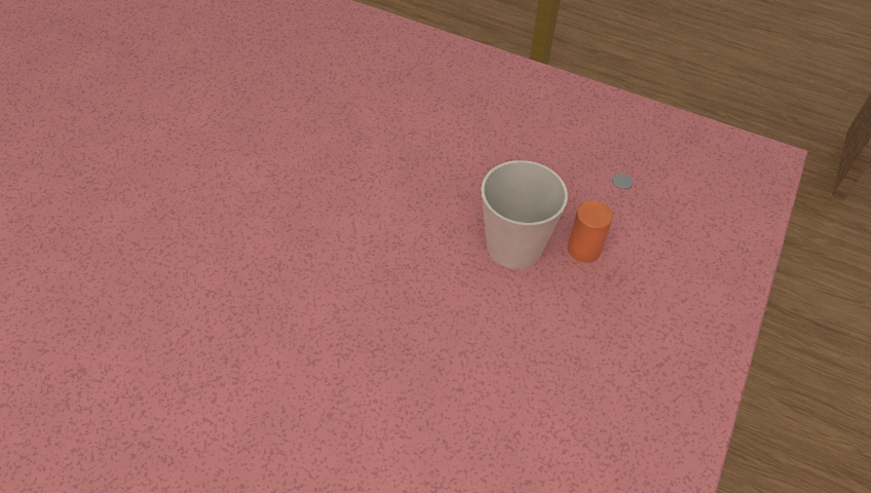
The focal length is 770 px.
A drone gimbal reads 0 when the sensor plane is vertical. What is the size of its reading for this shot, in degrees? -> 52
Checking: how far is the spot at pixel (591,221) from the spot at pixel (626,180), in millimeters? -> 150
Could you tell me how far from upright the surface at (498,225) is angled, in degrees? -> 8
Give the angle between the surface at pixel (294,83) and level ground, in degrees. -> 0
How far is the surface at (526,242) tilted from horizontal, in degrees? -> 82
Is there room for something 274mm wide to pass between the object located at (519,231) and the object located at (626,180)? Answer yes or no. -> No
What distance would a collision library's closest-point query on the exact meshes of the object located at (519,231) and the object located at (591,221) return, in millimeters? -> 19
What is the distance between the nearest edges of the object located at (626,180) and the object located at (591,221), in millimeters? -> 90
